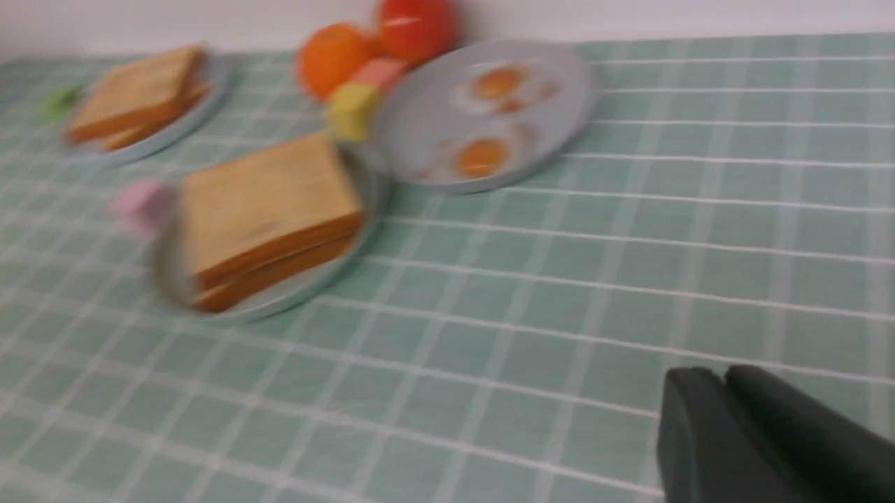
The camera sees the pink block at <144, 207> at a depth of 52.5 cm.
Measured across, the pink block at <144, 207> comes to 4.4 cm.
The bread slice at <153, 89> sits 64.6 cm from the camera.
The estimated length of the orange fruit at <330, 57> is 8.1 cm.
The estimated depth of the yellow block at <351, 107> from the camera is 54.8 cm.
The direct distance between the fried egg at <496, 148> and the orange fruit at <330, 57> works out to 19.7 cm.
